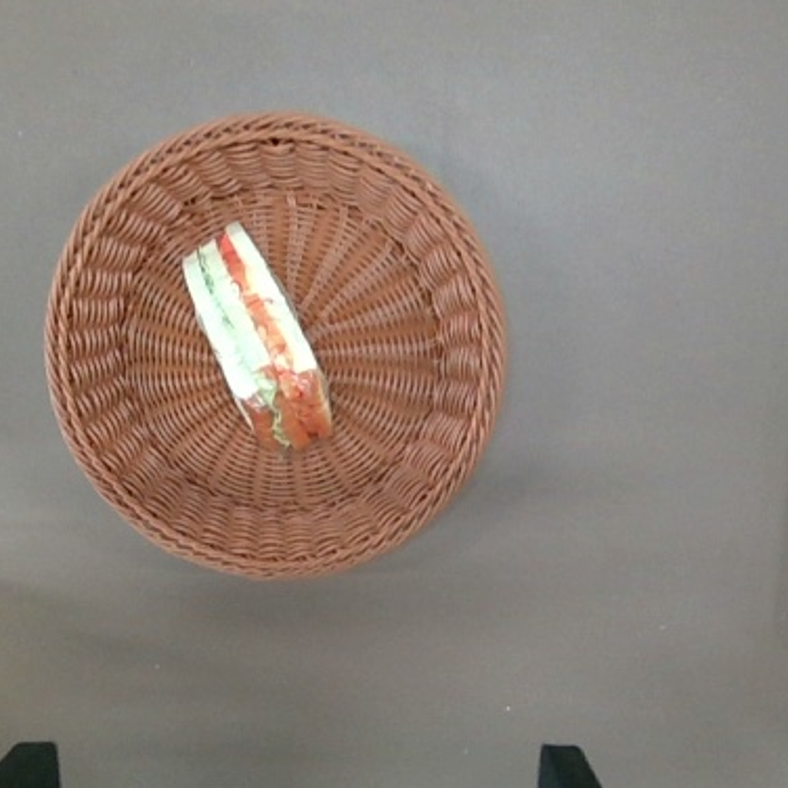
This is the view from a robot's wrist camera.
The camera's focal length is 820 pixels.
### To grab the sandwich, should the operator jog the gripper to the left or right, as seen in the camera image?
Left

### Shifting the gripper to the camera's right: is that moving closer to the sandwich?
No

